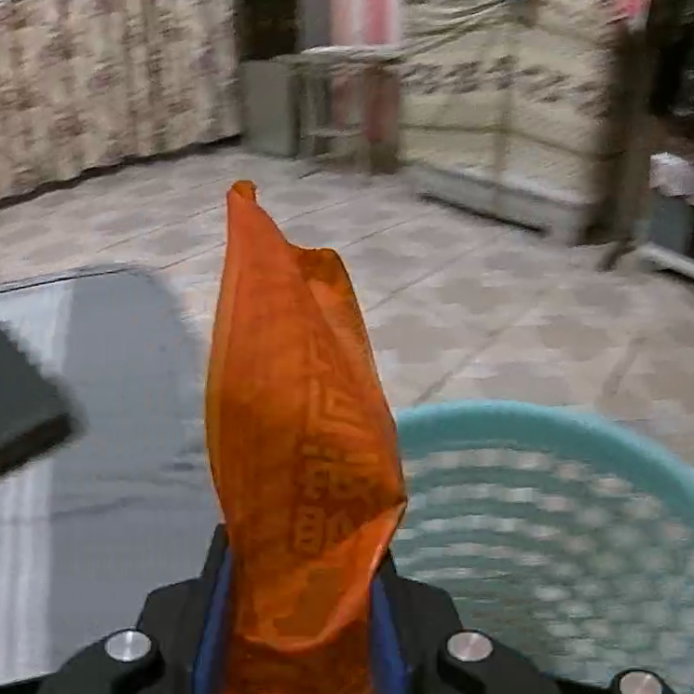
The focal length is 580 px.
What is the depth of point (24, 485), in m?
0.274
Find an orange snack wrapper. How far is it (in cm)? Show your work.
Position in the image: (301, 430)
Edges: (209, 452), (396, 441)
Size in pixels = sqrt((396 - 209)^2 + (452 - 441)^2) = 187 px
Physical size: about 3.4 cm
Distance = focal length * physical size / size in pixels = 580 * 3.4 / 187 = 10.5 cm
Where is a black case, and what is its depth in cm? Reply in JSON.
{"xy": [1, 414], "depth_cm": 29.8}
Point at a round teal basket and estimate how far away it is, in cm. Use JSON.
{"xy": [570, 536], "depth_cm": 29.5}
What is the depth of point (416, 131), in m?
1.944
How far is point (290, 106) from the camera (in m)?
2.491
